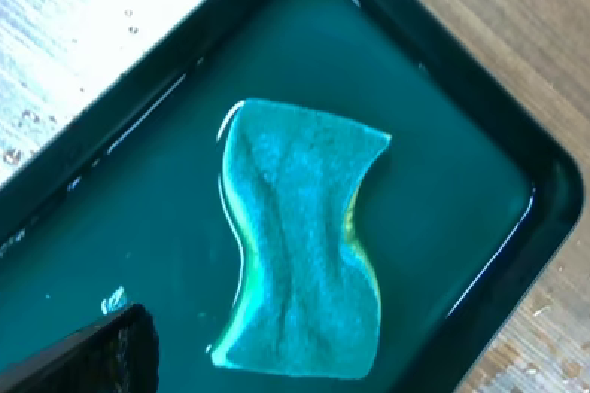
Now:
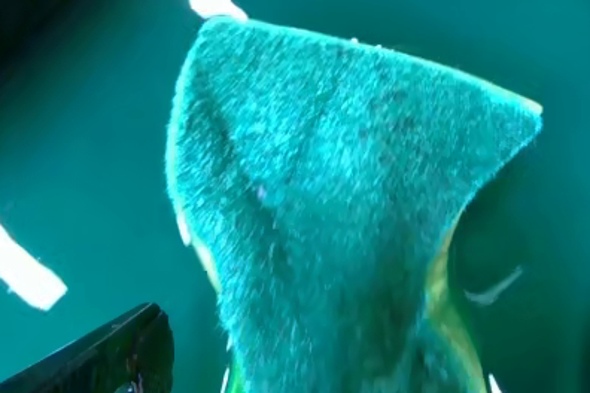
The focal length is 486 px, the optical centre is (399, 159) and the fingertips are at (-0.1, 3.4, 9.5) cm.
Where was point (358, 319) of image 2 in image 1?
[311, 227]
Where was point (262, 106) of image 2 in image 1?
[268, 137]
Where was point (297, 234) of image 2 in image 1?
[281, 193]
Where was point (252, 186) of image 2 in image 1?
[261, 173]
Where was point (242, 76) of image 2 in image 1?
[259, 124]
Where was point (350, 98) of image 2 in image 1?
[306, 132]
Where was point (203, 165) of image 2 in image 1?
[241, 162]
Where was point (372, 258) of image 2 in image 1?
[316, 201]
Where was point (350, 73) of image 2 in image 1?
[306, 121]
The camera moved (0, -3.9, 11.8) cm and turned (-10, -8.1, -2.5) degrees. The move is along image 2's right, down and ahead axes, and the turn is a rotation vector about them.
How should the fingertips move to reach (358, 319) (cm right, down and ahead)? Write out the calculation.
Match in image 1: (311, 227)
Lens distortion: small
Without the rotation = (311, 227) rotated by (10, 8.1, 2.5) degrees = (380, 139)
Parallax in y = 139 - 319 = -180 px
Pixels from centre = 139 - 159 = -20 px
Depth = (focal length * move down - pixels from centre * move ahead) / parallax = (486 * (-3.9) - (-20) * 11.8) / (-180) = (-1895.4 - (-236)) / (-180) = -1659.4 / (-180) = 9.2 cm
Right of the camera = (x - centre x) * depth / focal length = (358 - 399) * 9.2 / 486 = -0.8 cm
Down from the camera = (y - centre y) * depth / focal length = (319 - 159) * 9.2 / 486 = 3.0 cm
From the fingertips = (right, down, depth) - fingertips = (-0.8, 3.0, 9.2) - (-0.1, 3.4, 9.5) = (-0.7, -0.4, -0.3) cm
Would closing now pinch that exact spot? yes
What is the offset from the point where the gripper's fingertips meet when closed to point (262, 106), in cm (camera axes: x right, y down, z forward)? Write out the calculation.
Match in image 1: (268, 137)
Lens distortion: small
Without the rotation = (268, 137) rotated by (10, 8.1, 2.5) degrees = (340, 48)
Parallax in x = 340 - 262 = 78 px
Pixels from centre = 340 - 399 = -59 px
Depth = (focal length * move right - pixels from centre * move ahead) / parallax = (486 * 0 - (-59) * 11.8) / 78 = (0 - (-696.2)) / 78 = 696.2 / 78 = 8.9 cm
Right of the camera = (x - centre x) * depth / focal length = (262 - 399) * 8.9 / 486 = -2.5 cm
Down from the camera = (y - centre y) * depth / focal length = (106 - 159) * 8.9 / 486 = -1.0 cm
From the fingertips = (right, down, depth) - fingertips = (-2.5, -1.0, 8.9) - (-0.1, 3.4, 9.5) = (-2.4, -4.4, -0.6) cm
Would closing now pinch that exact spot? no
